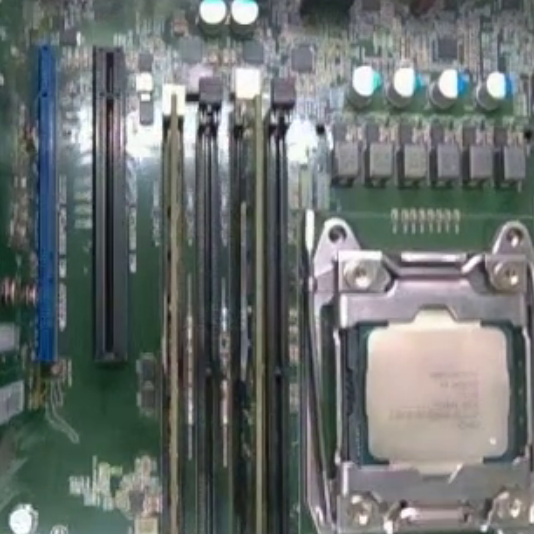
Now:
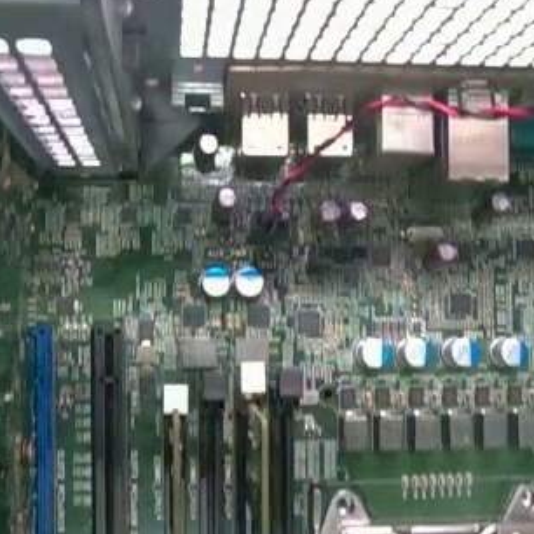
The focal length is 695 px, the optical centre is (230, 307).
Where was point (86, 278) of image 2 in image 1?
[88, 12]
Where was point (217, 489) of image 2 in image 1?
[213, 211]
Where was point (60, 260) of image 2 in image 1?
out of view
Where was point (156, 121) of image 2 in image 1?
out of view
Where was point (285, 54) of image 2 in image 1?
out of view
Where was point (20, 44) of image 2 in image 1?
out of view
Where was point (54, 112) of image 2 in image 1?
out of view
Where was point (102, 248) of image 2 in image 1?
out of view
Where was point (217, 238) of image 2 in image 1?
out of view
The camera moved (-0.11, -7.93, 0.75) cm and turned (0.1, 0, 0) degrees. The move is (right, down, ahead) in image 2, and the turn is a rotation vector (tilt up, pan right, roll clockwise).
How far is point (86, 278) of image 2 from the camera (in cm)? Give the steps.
Match in image 1: (88, 12)
Lens distortion: small
Without the rotation = (88, 12) rotated by (-0.1, 0, 0) degrees = (88, 13)
Disparity in y = 13 - 278 = -265 px
Pixels from centre = 13 - 307 = -294 px
Depth = (focal length × move down - pixels from centre × move ahead) / disparity = (695 × (-7.93) - (-294) × 0.75) / (-265) = (-5511.35 - (-220.5)) / (-265) = -5290.85 / (-265) = 20.0 cm
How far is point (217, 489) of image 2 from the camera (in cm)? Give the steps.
Match in image 1: (213, 211)
Lens distortion: small
Without the rotation = (213, 211) rotated by (-0.1, 0, 0) degrees = (213, 212)
Disparity in y = 212 - 489 = -277 px
Pixels from centre = 212 - 307 = -95 px
Depth = (focal length × move down - pixels from centre × move ahead) / disparity = (695 × (-7.93) - (-95) × 0.75) / (-277) = (-5511.35 - (-71.25)) / (-277) = -5440.1 / (-277) = 19.6 cm
